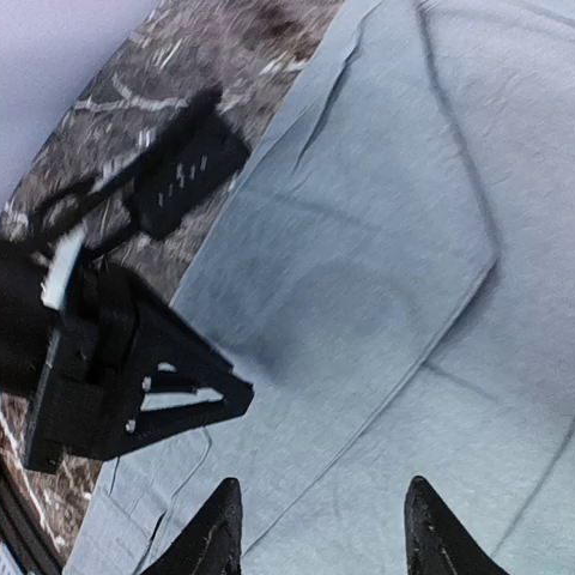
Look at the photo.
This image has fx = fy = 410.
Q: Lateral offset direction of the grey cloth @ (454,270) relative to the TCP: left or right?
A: I'm going with right.
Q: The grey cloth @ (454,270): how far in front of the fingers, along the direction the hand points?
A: 14.9 centimeters along the approach axis.
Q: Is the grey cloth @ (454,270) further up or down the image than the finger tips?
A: In the image, the grey cloth @ (454,270) appears further up.
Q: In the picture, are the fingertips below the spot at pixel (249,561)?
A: No.
